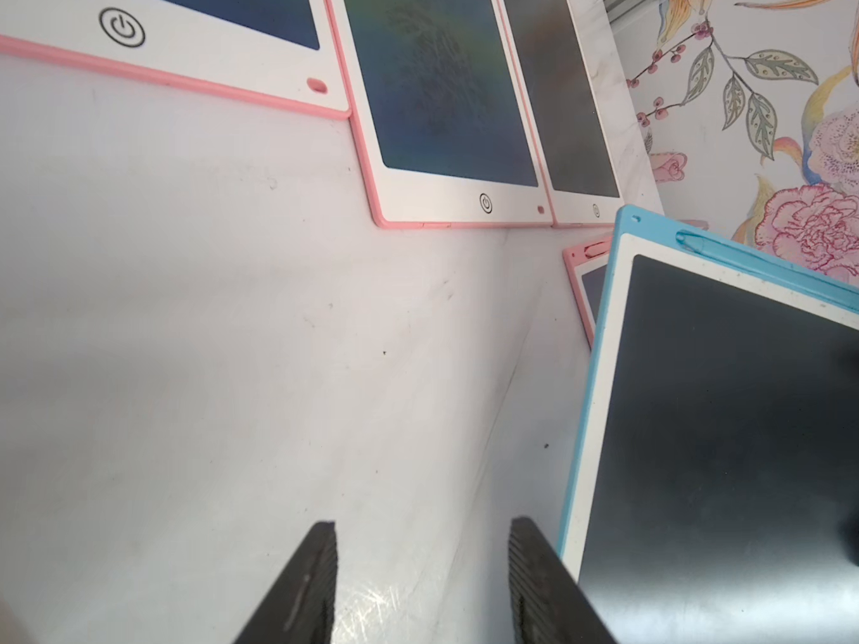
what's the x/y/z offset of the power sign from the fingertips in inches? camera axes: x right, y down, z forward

[-4.0, -5.4, 1.9]

